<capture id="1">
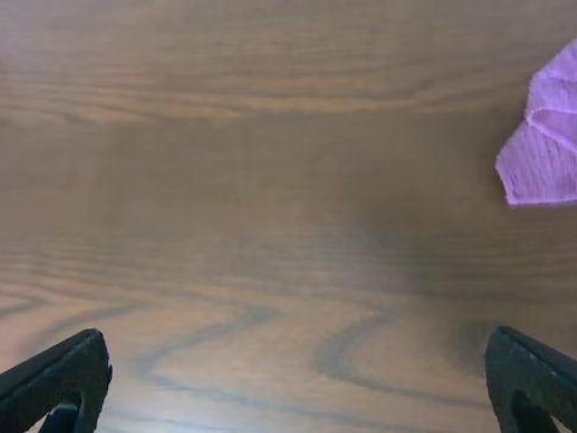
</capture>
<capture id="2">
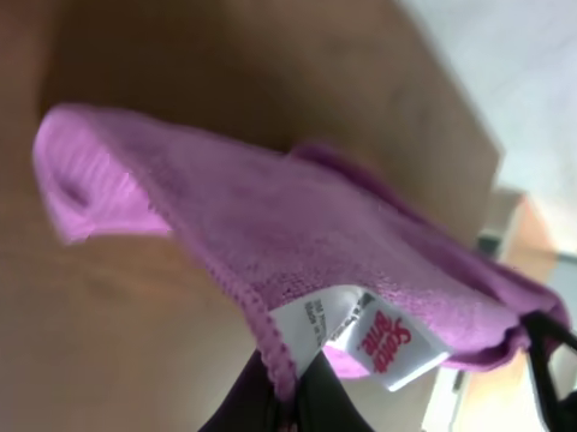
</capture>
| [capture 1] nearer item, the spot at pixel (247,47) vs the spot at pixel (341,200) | The spot at pixel (341,200) |
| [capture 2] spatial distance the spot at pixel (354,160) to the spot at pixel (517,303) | 224 mm |
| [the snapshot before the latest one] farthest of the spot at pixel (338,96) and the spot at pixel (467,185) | The spot at pixel (338,96) |
